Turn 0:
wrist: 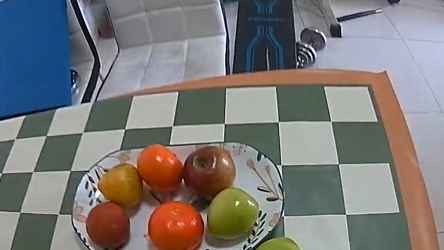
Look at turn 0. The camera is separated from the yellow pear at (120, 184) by 391 mm.
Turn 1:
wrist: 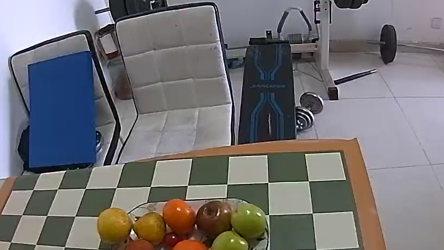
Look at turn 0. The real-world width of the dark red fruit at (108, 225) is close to 57 mm.
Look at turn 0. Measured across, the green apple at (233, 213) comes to 55 mm.
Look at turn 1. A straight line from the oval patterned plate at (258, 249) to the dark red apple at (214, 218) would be 89 mm long.
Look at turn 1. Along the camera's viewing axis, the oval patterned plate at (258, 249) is 530 mm out.
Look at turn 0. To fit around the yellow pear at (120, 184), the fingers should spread 57 mm.
